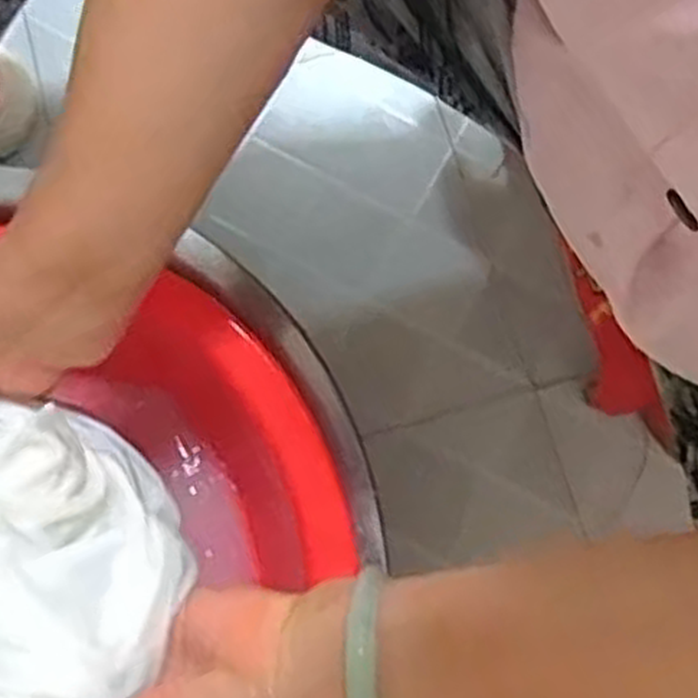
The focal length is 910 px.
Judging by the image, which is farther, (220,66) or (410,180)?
(410,180)

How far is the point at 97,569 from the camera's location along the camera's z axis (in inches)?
14.89

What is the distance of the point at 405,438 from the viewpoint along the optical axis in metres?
0.673

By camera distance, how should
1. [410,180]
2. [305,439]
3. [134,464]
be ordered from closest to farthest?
[134,464] → [305,439] → [410,180]

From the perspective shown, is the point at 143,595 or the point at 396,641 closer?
the point at 396,641

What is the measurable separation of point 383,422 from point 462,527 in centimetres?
9.2

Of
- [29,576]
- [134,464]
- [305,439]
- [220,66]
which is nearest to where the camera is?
[220,66]

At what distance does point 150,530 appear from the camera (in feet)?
1.285

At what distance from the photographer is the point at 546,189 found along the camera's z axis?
33.3 cm

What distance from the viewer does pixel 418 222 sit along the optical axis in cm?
70.5

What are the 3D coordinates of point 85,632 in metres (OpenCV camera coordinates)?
(-0.103, 0.110, 0.368)

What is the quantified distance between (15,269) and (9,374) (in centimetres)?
6.3

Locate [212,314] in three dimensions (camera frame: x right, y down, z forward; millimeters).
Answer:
(-75, -20, 498)

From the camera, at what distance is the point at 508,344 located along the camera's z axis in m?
0.694

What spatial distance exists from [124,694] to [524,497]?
0.359 meters

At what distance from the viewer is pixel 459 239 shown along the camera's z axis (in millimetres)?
711

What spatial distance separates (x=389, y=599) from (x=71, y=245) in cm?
17.3

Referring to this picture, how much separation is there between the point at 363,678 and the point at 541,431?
37.8cm

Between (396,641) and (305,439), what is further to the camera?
(305,439)

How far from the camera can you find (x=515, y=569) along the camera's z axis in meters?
0.329

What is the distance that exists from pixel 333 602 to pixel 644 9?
24.1cm

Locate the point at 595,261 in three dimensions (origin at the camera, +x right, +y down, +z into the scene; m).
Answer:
(0.085, -0.031, 0.314)

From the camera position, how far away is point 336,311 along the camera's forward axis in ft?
2.245
